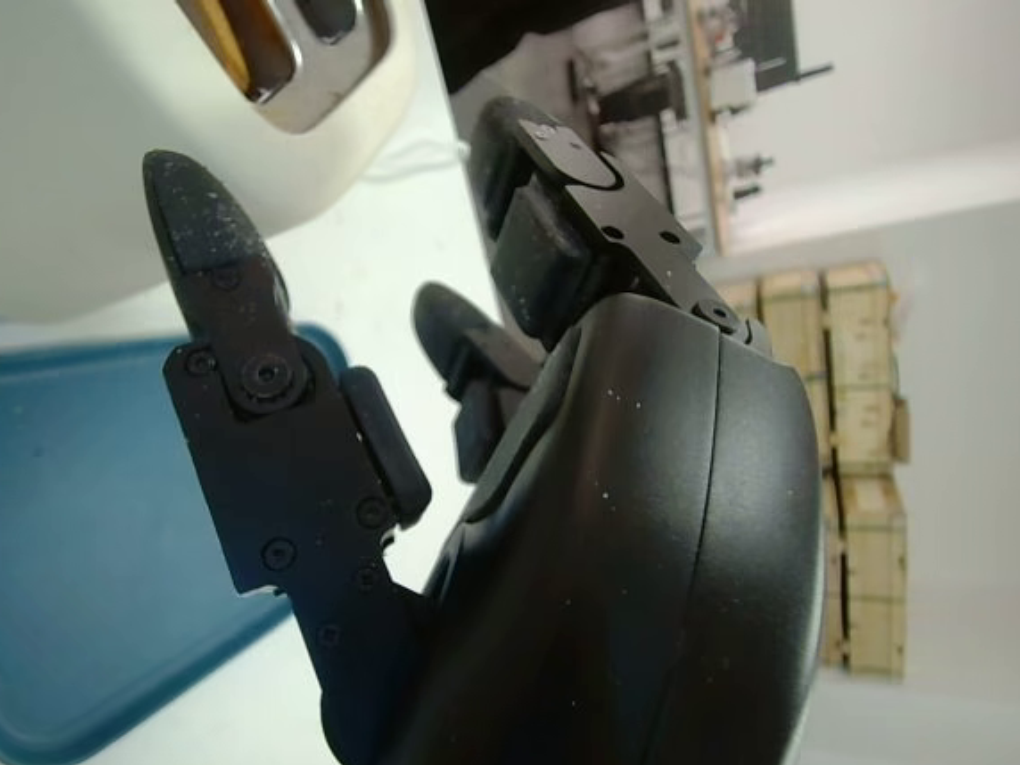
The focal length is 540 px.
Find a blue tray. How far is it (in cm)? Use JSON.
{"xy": [50, 535], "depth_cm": 20.2}
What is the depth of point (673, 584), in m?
0.059
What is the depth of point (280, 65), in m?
0.130
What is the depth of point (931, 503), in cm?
259.1
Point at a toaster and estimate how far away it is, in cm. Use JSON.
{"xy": [84, 143], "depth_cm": 11.6}
